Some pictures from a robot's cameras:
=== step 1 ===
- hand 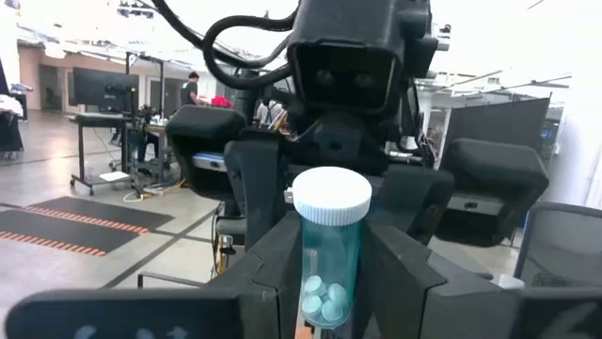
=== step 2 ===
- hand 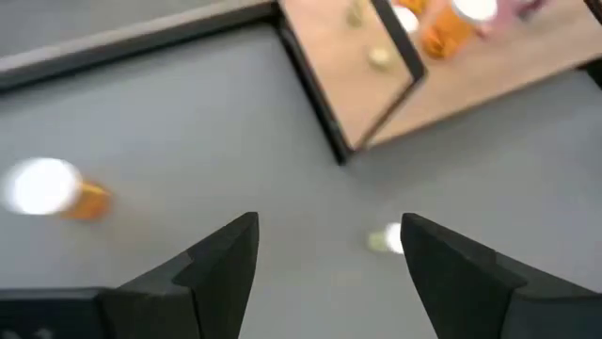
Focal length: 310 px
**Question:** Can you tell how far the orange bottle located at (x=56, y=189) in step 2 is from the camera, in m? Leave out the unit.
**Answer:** 0.23

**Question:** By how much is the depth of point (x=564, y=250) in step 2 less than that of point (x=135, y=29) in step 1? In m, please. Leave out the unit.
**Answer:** 4.21

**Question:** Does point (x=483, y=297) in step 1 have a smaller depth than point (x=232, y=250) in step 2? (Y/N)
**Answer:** Y

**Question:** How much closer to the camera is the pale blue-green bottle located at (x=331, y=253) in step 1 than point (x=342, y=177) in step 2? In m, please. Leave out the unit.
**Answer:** 0.24

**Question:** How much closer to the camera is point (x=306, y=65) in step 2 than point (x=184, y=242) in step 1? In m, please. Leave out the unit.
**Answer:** 2.39

